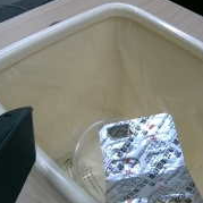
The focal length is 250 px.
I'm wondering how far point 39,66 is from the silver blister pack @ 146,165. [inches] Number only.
4.3

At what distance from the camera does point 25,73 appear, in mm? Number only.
182

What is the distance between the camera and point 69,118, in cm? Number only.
26.6

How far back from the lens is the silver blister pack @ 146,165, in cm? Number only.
17.4

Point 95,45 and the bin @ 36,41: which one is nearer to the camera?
bin @ 36,41

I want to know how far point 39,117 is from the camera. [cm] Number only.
22.4

